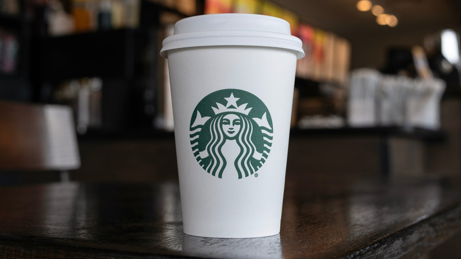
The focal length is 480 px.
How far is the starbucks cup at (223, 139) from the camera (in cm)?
44.1
